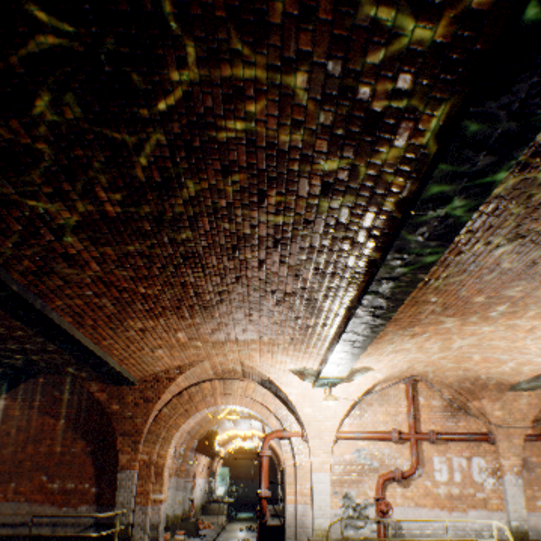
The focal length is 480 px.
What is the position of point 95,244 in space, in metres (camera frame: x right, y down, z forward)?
(-2.09, -0.28, 5.82)

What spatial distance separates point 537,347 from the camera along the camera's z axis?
9.47m

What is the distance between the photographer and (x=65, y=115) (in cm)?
394

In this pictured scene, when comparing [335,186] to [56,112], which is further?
[335,186]

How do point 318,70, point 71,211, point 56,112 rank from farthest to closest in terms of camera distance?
point 71,211, point 56,112, point 318,70

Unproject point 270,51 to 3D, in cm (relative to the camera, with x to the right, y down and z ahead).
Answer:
(0, -142, 333)

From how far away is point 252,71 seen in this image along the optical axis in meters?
3.50

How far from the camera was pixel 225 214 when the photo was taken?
5291 mm

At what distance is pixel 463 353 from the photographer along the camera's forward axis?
10.5 metres

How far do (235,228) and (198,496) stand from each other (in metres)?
22.4

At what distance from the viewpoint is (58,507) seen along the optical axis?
1179cm

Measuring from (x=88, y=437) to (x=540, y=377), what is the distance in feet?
37.1

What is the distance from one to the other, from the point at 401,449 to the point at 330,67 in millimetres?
11499

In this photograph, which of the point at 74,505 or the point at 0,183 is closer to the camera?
the point at 0,183

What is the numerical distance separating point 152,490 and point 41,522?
2838 mm

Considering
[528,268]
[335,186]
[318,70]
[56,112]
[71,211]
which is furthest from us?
[528,268]

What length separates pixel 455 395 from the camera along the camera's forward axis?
13.1 metres

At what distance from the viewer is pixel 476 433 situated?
41.5 feet

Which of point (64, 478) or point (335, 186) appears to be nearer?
point (335, 186)

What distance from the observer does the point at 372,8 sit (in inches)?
114

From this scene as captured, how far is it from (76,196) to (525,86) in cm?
397

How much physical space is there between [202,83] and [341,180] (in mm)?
1448

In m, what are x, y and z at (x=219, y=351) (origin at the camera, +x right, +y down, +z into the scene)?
(-1.15, 1.86, 10.71)
